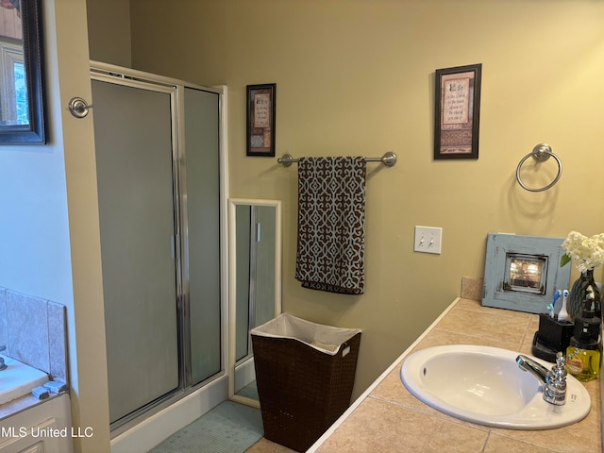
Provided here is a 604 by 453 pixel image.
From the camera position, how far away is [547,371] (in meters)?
1.10

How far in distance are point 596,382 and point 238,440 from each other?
169cm

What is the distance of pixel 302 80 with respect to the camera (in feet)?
7.39

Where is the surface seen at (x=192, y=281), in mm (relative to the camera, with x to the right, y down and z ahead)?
(-595, 301, 2424)

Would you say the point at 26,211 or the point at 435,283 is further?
the point at 435,283

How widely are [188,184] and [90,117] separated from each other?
815mm

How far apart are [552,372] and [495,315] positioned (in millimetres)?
682

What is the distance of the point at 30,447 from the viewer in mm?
1459

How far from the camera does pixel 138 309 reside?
2.15m

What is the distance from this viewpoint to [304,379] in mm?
2078

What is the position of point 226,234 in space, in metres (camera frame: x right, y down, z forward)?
(-0.44, 0.05, 2.55)

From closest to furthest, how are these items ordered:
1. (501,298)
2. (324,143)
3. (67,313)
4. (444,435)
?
(444,435) → (67,313) → (501,298) → (324,143)

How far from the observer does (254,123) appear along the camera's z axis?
7.91 feet

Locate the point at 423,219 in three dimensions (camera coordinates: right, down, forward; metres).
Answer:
(0.55, -0.03, 2.02)

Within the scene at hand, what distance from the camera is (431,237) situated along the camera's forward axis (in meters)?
2.00

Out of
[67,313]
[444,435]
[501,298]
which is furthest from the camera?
[501,298]

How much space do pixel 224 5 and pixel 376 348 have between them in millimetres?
2005

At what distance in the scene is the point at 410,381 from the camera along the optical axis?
3.86 feet

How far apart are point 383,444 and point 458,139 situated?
1.36 metres

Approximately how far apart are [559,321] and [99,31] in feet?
9.05

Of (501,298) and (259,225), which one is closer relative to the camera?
(501,298)

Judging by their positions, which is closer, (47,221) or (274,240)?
(47,221)

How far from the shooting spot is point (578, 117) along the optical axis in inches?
66.1
